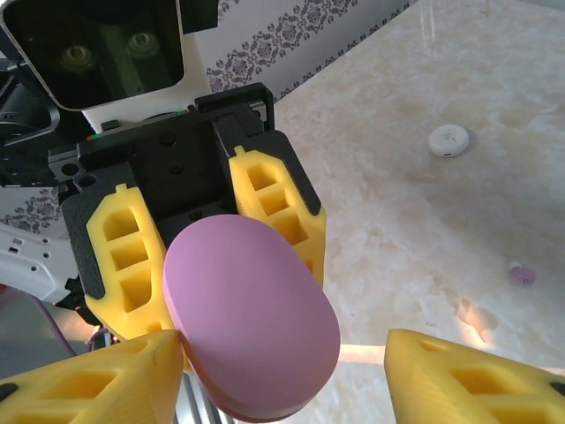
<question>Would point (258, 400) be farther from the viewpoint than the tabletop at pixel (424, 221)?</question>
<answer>no</answer>
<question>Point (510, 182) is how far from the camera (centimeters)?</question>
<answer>41.2 cm</answer>
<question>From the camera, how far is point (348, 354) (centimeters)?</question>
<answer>38.0 cm</answer>
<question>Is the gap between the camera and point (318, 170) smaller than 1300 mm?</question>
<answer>yes</answer>
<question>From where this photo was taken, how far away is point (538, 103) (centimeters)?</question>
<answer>45.4 cm</answer>
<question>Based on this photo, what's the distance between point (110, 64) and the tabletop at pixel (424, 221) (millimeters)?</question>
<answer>401 mm</answer>
